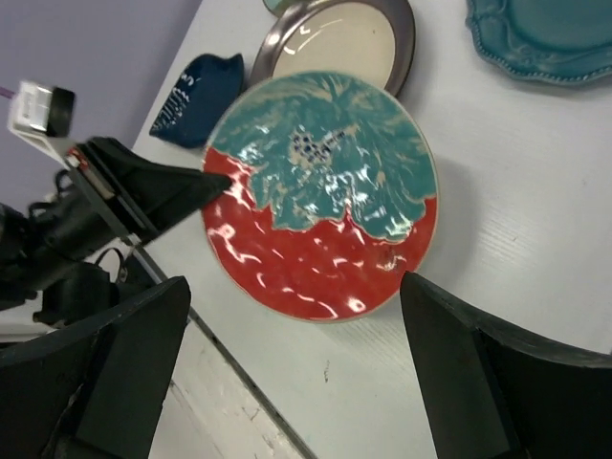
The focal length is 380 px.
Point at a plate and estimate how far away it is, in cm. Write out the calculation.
Position in the image: (326, 215)
Opposite edges: (319, 72), (319, 320)
Apparent size = 320 - 72 = 248 px
Real size ~ 20.5 cm
Distance = focal length * real size / apparent size = 380 * 20.5 / 248 = 31.4 cm
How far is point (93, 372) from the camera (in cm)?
8.3
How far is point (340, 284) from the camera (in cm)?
31.9
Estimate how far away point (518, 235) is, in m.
0.31
